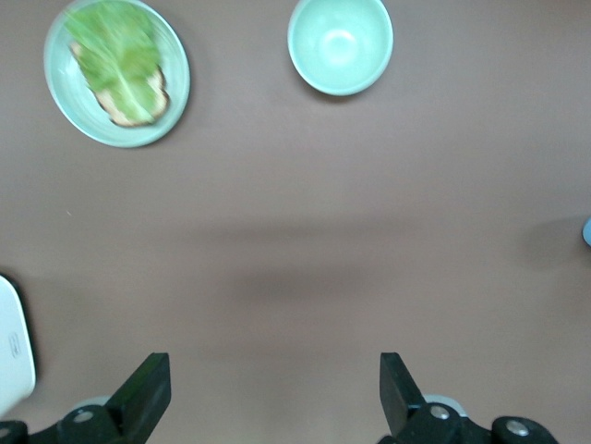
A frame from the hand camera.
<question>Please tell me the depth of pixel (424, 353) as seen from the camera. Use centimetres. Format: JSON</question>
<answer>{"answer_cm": 61.5}</answer>
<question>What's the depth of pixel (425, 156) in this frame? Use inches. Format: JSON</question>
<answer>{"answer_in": 21.4}</answer>
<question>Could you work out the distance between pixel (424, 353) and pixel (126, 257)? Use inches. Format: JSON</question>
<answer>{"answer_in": 20.8}</answer>
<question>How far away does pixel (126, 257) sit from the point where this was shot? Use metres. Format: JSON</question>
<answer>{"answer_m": 0.583}</answer>
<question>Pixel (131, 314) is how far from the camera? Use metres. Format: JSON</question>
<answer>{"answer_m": 0.604}</answer>
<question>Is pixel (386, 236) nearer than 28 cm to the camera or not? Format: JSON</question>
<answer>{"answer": false}</answer>
